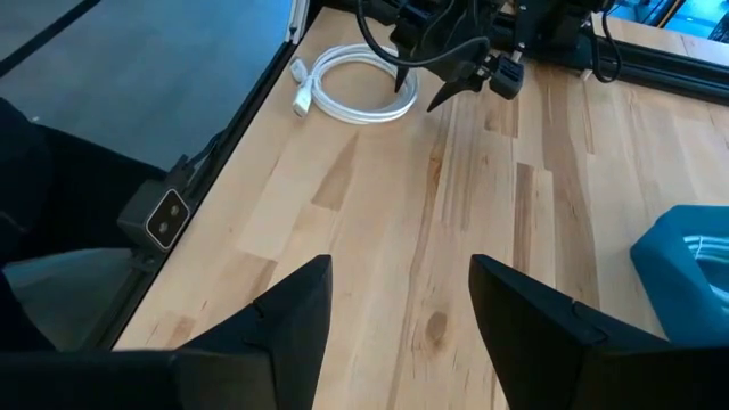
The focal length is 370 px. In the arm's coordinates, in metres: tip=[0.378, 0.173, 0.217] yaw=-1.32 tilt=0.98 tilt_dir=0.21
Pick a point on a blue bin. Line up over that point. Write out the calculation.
Blue bin: pixel (679, 254)
Where the gripper would land: (368, 393)
Offset right in the image ≈ 0.272 m
Offset up in the image ≈ 0.106 m
Image right, in the arm's axes = (cos(yaw), sin(yaw)) = (cos(-1.32), sin(-1.32)) = (0.248, -0.969)
Image up, in the arm's axes = (-sin(yaw), cos(yaw)) = (0.969, 0.248)
Move = offset right · image right + offset up · image up = 0.272 · (0.248, -0.969) + 0.106 · (0.969, 0.248) = (0.170, -0.237) m
New position = tip + move = (0.378, 0.173) + (0.170, -0.237) = (0.548, -0.064) m
Distance to move = √(0.170² + (-0.237)²) = 0.292 m
Already lined up (within 0.02 m)? 0.292 ≥ 0.02, so no
